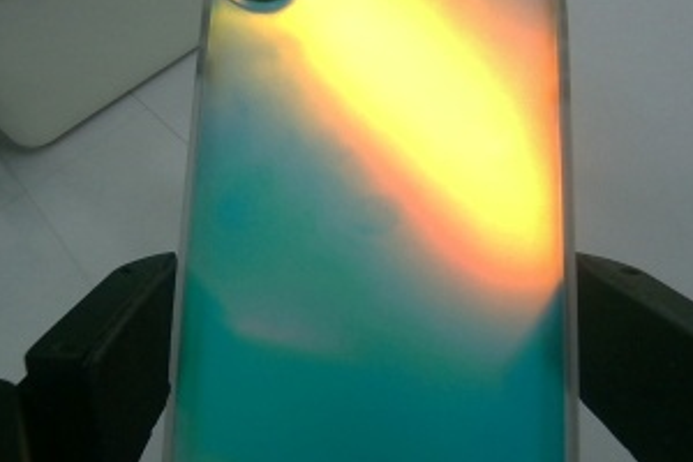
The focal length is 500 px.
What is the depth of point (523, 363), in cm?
7.7
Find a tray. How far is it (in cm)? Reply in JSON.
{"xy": [31, 51], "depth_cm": 27.8}
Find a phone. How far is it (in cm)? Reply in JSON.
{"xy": [377, 271], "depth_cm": 8.0}
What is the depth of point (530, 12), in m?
0.083
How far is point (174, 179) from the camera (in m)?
0.292
